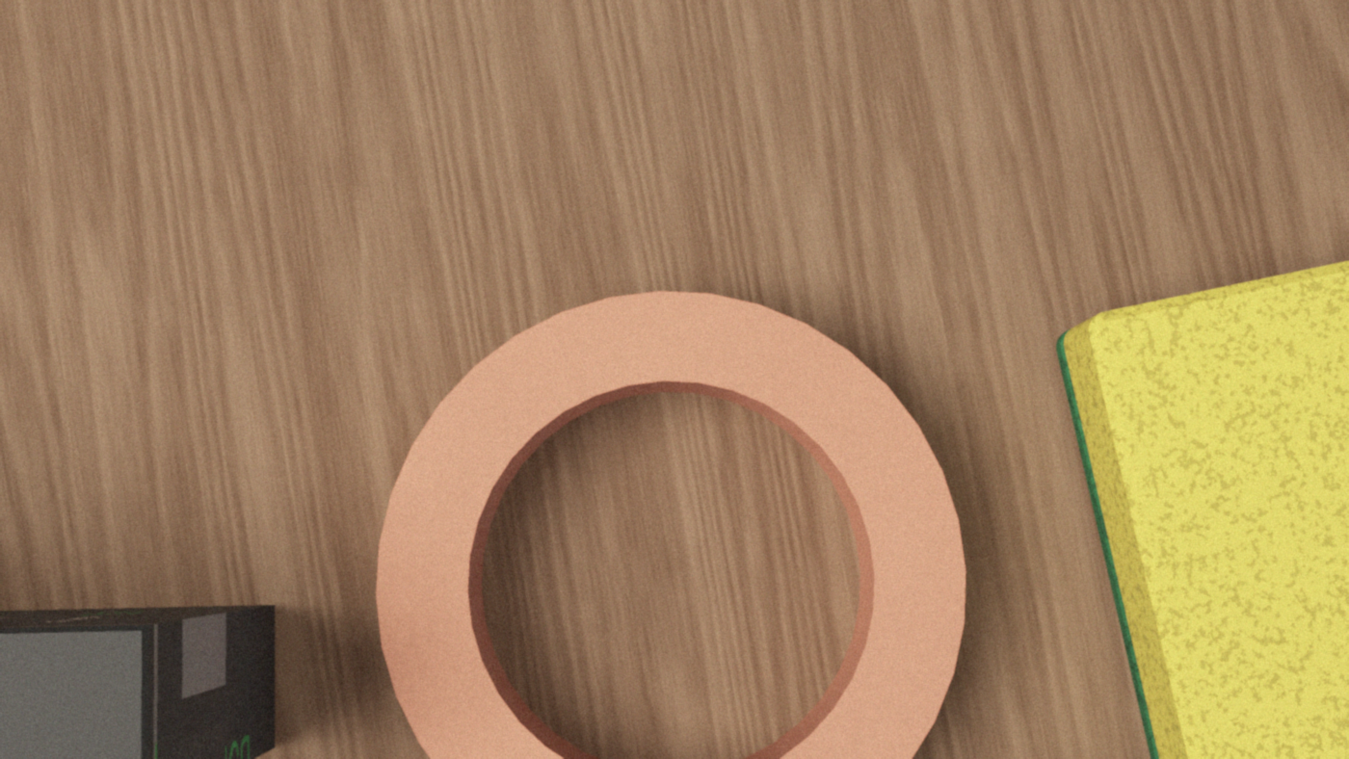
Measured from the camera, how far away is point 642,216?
0.355 m

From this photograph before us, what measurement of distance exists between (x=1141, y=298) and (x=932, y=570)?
0.250ft

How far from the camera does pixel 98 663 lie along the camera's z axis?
0.857 ft

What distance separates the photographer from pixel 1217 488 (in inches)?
12.59

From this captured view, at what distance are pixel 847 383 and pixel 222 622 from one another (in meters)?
0.122

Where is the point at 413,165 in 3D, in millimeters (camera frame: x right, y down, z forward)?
(-53, -44, 356)

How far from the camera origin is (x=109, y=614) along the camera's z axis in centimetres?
31.4

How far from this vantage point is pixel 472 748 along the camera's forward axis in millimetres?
322

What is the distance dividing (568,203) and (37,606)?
134 millimetres

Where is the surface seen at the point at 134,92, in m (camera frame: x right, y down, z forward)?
(-0.111, -0.059, 0.357)

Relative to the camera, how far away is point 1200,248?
13.98 inches

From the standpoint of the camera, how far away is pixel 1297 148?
35.7 centimetres

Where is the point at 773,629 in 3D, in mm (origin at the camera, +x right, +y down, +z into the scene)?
(20, 50, 348)

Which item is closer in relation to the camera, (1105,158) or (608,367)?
(608,367)

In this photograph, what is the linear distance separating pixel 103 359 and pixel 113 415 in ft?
0.038

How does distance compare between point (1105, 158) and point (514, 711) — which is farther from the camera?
point (1105, 158)

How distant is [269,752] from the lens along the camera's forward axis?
0.345 meters

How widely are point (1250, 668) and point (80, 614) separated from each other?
21.4 cm

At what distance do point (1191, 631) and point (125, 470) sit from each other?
209 millimetres

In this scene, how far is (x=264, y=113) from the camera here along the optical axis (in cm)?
35.7

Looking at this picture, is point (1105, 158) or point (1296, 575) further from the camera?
point (1105, 158)
